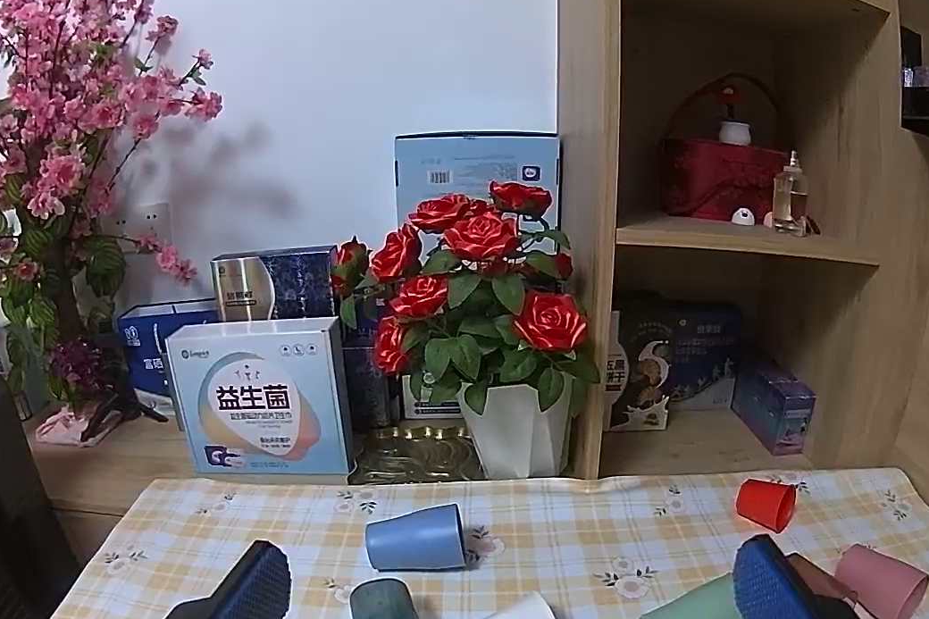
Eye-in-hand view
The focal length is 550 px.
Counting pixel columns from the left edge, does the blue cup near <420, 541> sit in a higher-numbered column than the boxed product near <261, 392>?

yes

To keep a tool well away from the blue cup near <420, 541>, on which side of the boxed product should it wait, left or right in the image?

left

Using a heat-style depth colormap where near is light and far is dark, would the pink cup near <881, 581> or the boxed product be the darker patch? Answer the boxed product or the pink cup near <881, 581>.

the boxed product

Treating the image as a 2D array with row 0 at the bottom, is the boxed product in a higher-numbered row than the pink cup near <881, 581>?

yes

